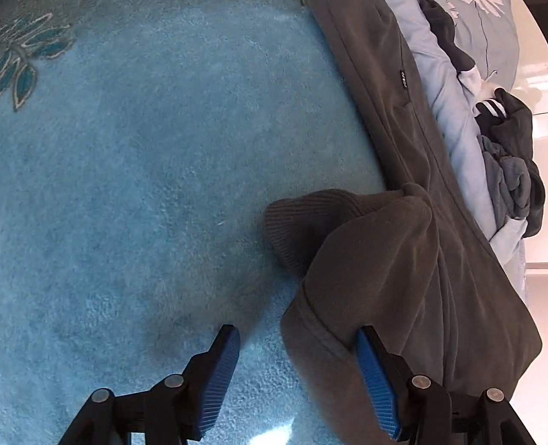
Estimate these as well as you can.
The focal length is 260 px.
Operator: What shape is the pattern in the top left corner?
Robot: Like a flower or leaves
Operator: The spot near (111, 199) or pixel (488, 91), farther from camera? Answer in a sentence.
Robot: Pixel (488, 91) is further.
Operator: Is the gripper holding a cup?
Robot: No
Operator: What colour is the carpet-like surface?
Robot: Blue
